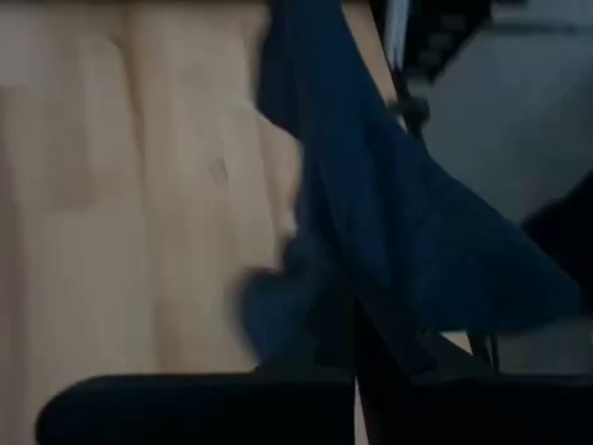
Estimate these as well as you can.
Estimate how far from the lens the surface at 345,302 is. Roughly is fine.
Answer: 0.09 meters
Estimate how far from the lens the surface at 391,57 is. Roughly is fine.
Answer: 0.56 meters
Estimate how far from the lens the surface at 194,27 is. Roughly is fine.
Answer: 0.52 meters
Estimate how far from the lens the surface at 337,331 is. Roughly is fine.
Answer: 0.07 meters
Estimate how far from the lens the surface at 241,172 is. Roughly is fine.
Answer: 0.47 meters
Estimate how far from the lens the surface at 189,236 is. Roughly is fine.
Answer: 0.44 meters
